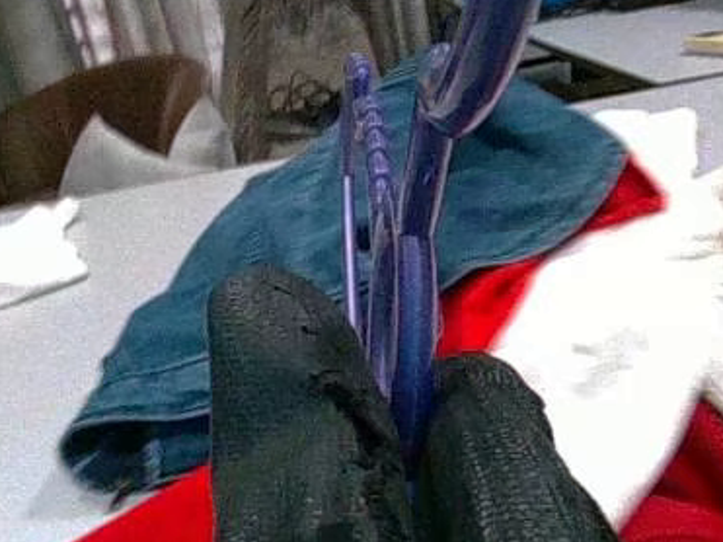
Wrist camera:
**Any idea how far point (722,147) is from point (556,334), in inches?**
16in

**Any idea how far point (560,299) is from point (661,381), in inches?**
3in

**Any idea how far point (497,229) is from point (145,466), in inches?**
8in

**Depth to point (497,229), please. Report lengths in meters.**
0.38m

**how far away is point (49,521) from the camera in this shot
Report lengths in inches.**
13in

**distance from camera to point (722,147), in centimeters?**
63cm

